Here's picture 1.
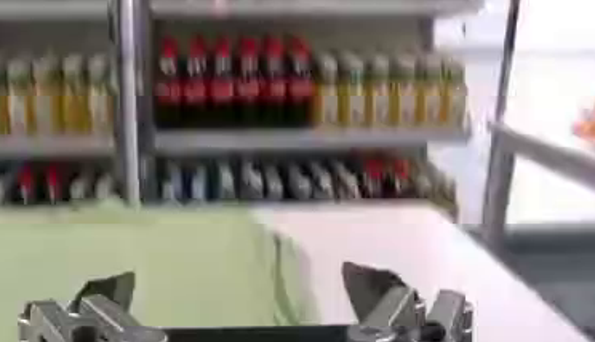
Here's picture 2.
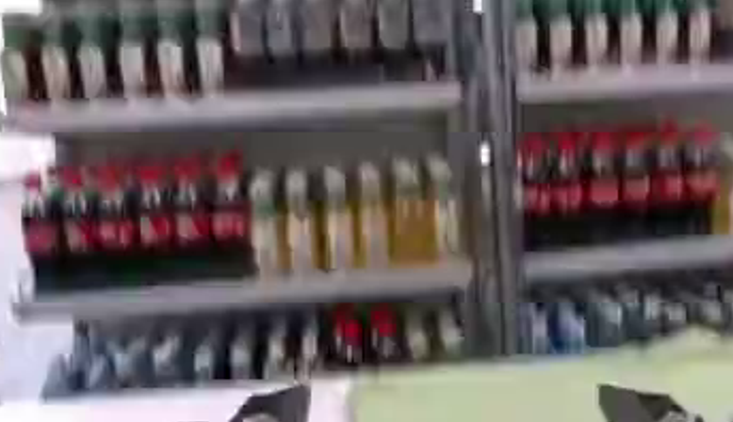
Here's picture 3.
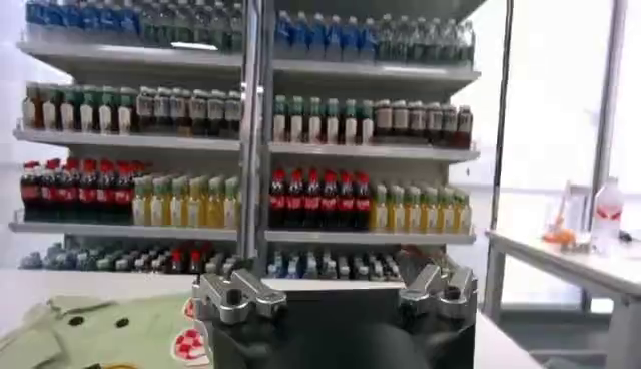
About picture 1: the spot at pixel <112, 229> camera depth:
500 mm
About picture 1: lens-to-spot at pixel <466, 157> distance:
2140 mm
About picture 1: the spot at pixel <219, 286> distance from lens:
428 mm
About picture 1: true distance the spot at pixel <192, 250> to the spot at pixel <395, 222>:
211 mm
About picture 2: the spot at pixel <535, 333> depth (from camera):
1074 mm
